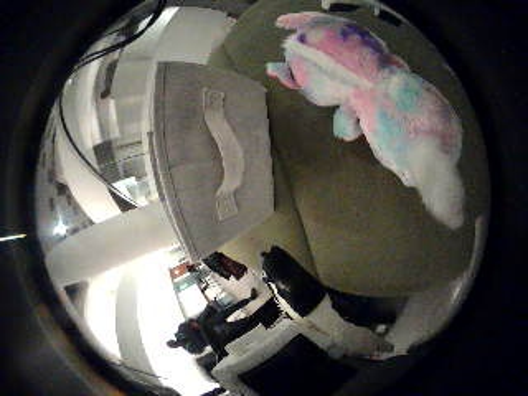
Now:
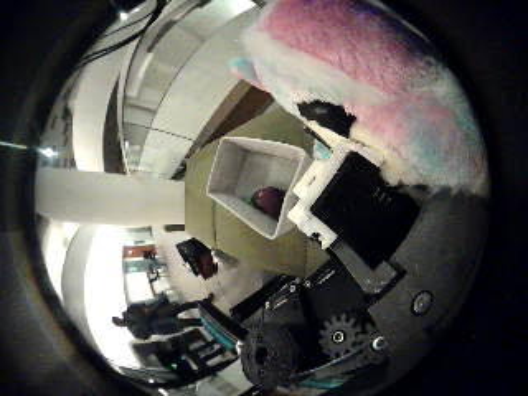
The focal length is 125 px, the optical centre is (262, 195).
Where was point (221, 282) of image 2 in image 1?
[258, 277]
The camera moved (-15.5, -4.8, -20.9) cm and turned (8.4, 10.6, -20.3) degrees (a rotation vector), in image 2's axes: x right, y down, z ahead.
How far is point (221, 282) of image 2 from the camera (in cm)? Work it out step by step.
Match in image 1: (258, 277)
Lens distortion: too large to triangulate
Depth by eye ~ 140.9 cm
